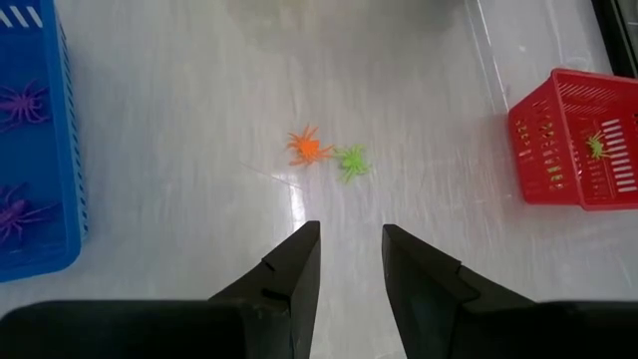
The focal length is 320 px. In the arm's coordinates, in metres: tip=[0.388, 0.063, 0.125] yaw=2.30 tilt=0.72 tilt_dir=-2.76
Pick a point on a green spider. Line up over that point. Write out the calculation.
Green spider: pixel (350, 161)
Where the gripper would land: (293, 259)
Offset right in the image ~ 0.041 m
Offset up in the image ~ 0.072 m
Image right, in the arm's axes = (cos(yaw), sin(yaw)) = (cos(2.30), sin(2.30)) = (-0.666, 0.746)
Image up, in the arm's axes = (-sin(yaw), cos(yaw)) = (-0.746, -0.666)
Move = offset right * image right + offset up * image up = 0.041 * (-0.666, 0.746) + 0.072 * (-0.746, -0.666) = (-0.081, -0.017) m
Goal = tip + move = (0.388, 0.063) + (-0.081, -0.017) = (0.307, 0.046) m
Distance to move = sqrt((-0.081)**2 + (-0.017)**2) = 0.083 m
Lined up to begin with (within 0.02 m)? 0.083 >= 0.02, so no
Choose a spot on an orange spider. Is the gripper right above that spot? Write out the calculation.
Orange spider: pixel (308, 147)
Where the gripper would land: (293, 259)
Offset right in the image ~ 0.008 m
Offset up in the image ~ 0.078 m
Image right, in the arm's axes = (cos(yaw), sin(yaw)) = (cos(2.30), sin(2.30)) = (-0.666, 0.746)
Image up, in the arm's axes = (-sin(yaw), cos(yaw)) = (-0.746, -0.666)
Move = offset right * image right + offset up * image up = 0.008 * (-0.666, 0.746) + 0.078 * (-0.746, -0.666) = (-0.064, -0.046) m
Goal = tip + move = (0.388, 0.063) + (-0.064, -0.046) = (0.324, 0.017) m
Distance to move = sqrt((-0.064)**2 + (-0.046)**2) = 0.079 m
Lined up (within 0.02 m)? 0.079 >= 0.02, so no
